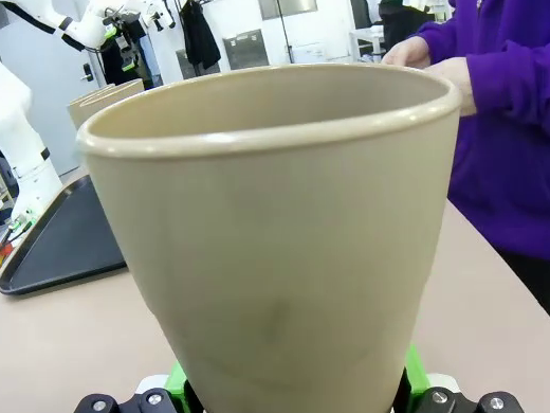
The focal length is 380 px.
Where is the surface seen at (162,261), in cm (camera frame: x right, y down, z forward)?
(-2.0, 1.0, 6.7)

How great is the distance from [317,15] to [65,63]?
2.817 meters

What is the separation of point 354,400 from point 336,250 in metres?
0.050

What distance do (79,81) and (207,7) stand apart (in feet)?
5.223

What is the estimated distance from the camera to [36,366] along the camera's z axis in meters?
0.279

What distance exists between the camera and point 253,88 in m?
0.117

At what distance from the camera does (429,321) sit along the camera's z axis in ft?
0.782

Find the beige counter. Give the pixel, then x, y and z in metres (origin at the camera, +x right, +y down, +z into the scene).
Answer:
(48, 354), at (-0.212, 0.131, 0.293)

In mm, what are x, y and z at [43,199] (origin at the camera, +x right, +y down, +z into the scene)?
(-592, -27, 863)

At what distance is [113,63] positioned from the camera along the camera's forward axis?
358.5 cm

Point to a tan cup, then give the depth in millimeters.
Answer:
(280, 237), 60 millimeters

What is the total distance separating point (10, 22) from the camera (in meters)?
3.271

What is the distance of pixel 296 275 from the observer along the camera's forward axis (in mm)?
63

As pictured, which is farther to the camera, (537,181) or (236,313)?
(537,181)

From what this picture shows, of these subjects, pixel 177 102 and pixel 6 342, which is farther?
pixel 6 342

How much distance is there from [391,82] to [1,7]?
5.058m

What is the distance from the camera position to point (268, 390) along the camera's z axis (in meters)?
0.081

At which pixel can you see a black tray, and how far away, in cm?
(62, 241), 47.2 cm

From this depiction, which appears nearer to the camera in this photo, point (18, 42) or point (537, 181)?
point (537, 181)

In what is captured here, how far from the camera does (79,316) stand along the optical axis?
33.2 centimetres
